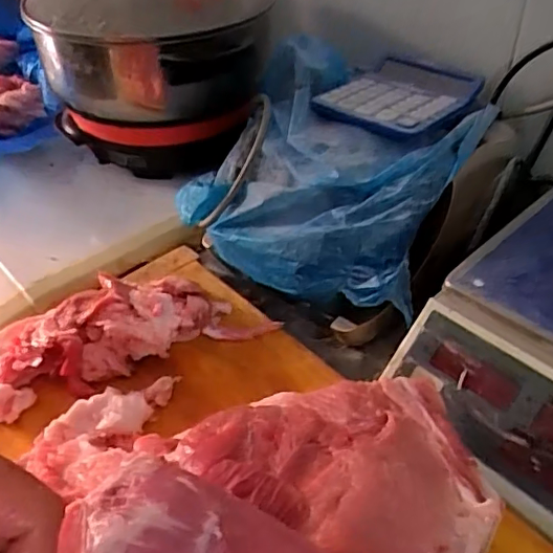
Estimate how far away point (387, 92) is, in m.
0.573
